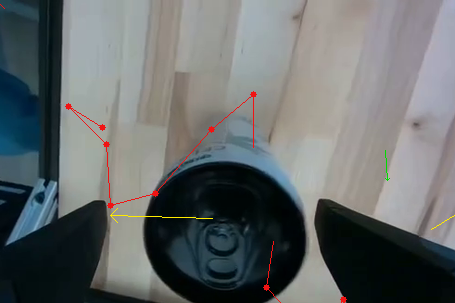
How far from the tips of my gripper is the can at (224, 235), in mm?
9 millimetres
